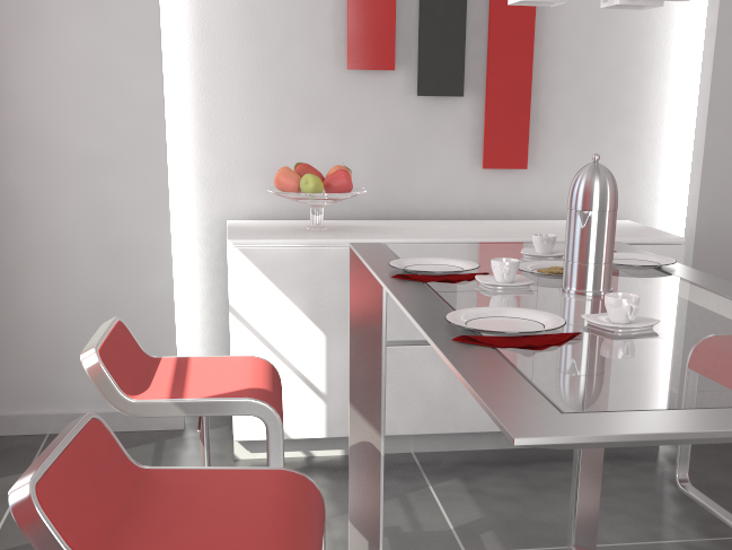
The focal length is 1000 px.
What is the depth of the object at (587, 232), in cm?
212.4
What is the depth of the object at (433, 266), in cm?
237.2
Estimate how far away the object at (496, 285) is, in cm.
219.9
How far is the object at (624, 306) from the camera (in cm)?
180.6
